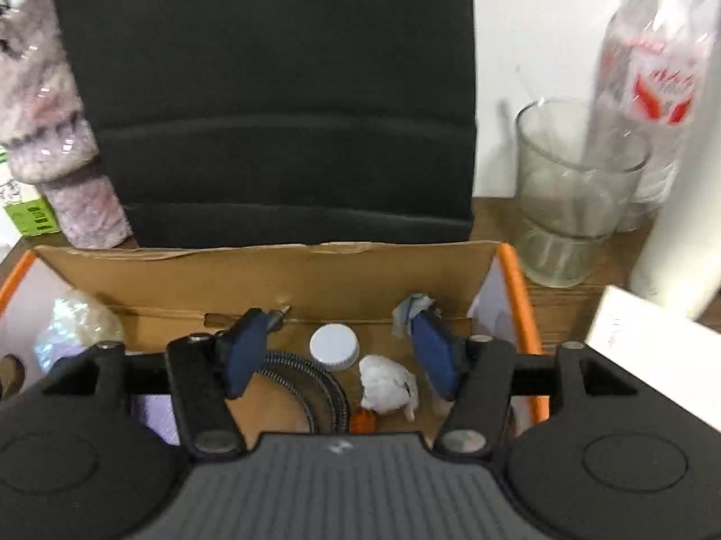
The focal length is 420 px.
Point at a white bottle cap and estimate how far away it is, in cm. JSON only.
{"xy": [333, 345], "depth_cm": 24.6}
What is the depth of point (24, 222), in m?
0.382
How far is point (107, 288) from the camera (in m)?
0.274
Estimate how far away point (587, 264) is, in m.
0.250
